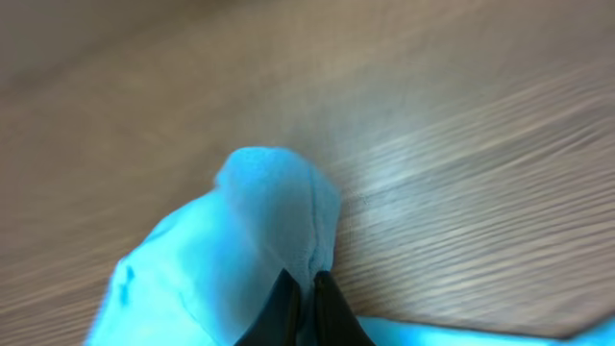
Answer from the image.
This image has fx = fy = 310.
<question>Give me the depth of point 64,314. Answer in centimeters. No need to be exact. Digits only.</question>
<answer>21</answer>
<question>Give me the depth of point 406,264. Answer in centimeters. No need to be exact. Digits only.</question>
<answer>19</answer>
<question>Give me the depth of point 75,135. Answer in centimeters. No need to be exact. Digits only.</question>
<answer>23</answer>
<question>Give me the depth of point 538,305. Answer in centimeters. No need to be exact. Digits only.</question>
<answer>18</answer>
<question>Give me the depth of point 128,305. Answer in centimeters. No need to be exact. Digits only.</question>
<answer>21</answer>
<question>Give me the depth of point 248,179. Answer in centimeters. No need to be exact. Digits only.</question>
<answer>21</answer>
